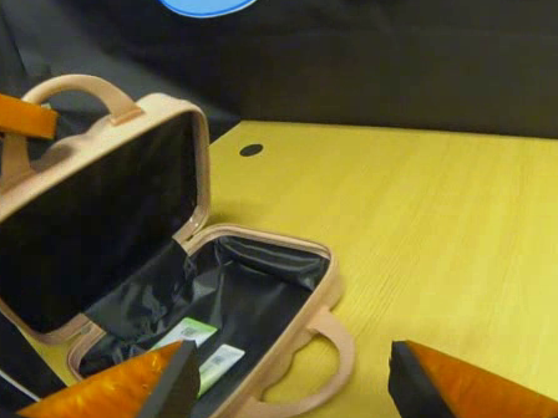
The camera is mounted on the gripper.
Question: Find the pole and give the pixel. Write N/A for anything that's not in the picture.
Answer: N/A

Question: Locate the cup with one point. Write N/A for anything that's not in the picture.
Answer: N/A

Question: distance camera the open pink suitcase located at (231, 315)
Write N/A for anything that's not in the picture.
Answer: around 48.1 cm

